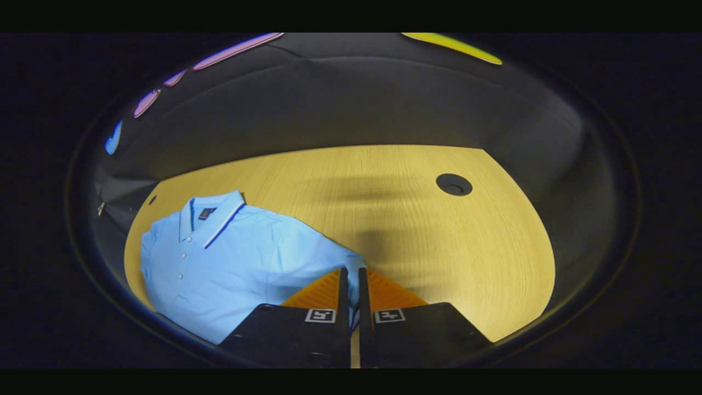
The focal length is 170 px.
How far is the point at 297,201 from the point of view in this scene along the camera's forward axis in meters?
0.217

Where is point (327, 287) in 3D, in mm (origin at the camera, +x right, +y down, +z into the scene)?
(-17, 62, 107)

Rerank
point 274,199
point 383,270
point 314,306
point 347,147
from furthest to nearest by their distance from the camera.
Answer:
point 347,147 → point 274,199 → point 383,270 → point 314,306

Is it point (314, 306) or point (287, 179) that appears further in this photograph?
point (287, 179)

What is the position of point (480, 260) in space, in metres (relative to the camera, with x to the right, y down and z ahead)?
(0.160, 0.069, 0.144)

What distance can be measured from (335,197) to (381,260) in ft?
0.351

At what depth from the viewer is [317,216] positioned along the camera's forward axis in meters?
0.199

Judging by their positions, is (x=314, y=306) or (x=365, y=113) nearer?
(x=314, y=306)

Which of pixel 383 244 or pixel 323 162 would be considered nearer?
pixel 383 244

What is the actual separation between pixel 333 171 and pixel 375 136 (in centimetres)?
12.3

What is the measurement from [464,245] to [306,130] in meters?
0.321

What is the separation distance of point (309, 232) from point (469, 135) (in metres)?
0.386

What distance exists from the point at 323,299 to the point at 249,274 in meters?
0.114

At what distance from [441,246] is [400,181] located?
118 mm

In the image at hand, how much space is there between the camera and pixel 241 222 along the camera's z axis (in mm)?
191

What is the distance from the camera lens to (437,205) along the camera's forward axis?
19.8 cm

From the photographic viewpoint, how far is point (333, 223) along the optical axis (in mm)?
193

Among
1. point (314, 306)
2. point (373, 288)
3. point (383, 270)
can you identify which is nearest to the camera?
point (314, 306)

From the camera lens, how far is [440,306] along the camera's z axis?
0.216 feet

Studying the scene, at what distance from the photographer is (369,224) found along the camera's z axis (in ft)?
0.621

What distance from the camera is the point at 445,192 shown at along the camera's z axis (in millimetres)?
210

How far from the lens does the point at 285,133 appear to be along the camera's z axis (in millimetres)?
257

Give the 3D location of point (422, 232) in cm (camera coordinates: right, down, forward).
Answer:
(8.2, 2.9, 17.7)
